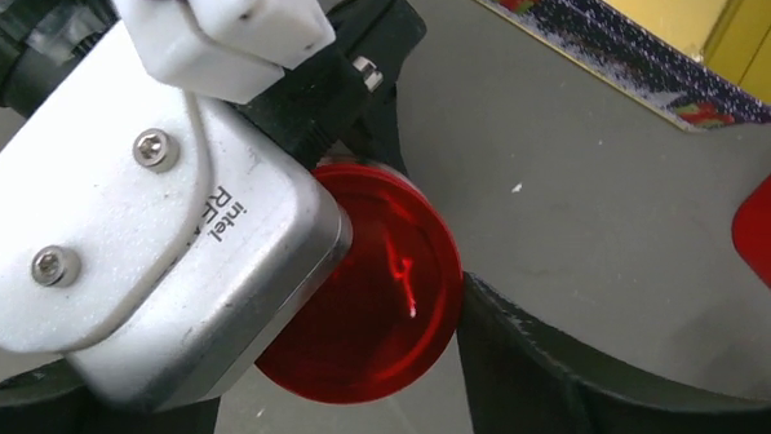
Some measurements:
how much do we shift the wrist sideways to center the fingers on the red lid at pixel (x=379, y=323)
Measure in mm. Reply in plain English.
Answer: From here, 9mm to the right.
